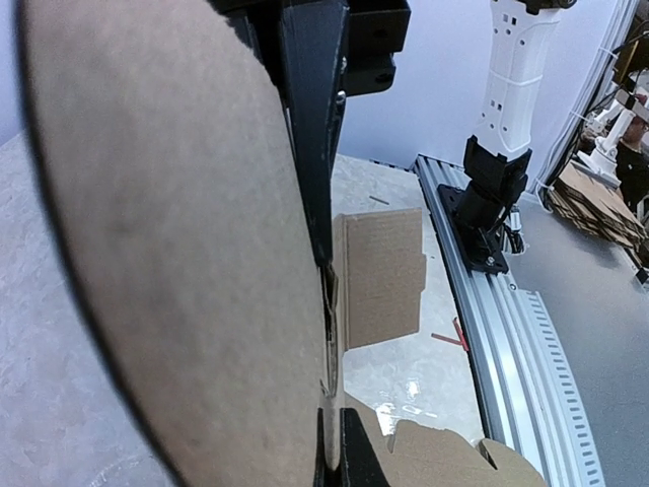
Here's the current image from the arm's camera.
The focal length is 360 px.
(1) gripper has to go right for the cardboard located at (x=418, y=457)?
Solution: yes
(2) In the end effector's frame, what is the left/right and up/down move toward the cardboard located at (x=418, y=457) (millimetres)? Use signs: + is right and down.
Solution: [71, 165]
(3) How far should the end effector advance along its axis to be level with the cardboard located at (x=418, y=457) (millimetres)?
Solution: 79
